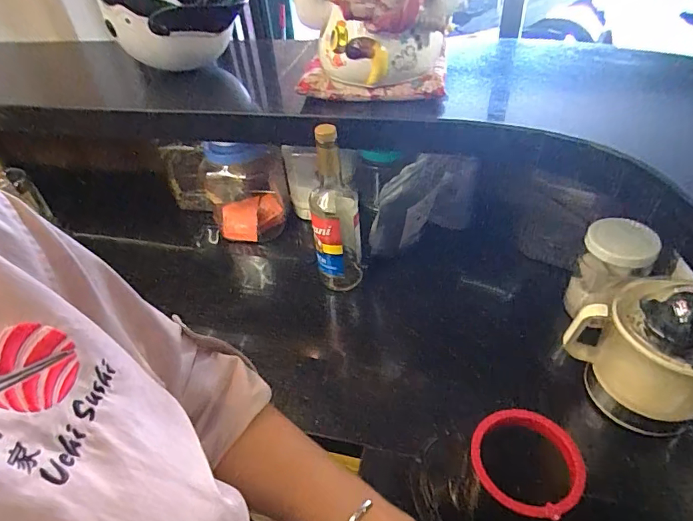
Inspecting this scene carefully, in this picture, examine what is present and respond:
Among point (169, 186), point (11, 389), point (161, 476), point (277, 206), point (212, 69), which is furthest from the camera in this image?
point (169, 186)

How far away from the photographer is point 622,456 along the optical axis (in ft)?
2.003

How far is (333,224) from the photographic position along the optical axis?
0.710 m

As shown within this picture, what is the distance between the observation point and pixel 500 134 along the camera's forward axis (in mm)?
607

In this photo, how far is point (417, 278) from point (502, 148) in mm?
340

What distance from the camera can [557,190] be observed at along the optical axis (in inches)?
27.67

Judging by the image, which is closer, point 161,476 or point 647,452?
point 161,476

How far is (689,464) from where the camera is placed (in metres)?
0.567

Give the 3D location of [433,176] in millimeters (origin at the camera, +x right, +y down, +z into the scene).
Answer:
(133, -128, 691)

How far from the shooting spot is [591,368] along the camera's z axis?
631 millimetres

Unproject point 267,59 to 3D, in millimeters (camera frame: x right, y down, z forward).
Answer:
(-323, -818, 1834)

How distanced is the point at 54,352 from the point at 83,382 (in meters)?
0.018

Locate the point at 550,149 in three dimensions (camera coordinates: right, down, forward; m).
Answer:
(0.279, -0.152, 0.624)

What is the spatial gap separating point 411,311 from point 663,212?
1.521 ft

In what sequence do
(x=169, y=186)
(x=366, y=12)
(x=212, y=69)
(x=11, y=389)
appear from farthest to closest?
(x=169, y=186) → (x=212, y=69) → (x=366, y=12) → (x=11, y=389)

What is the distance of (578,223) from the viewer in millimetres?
750

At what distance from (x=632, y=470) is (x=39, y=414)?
68.4 centimetres

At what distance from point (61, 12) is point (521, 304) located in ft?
6.238

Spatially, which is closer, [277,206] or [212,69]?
[212,69]

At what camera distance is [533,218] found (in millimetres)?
766

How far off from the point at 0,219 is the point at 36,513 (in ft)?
0.461

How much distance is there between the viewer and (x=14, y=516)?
0.490 ft

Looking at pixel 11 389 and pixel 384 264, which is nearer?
pixel 11 389
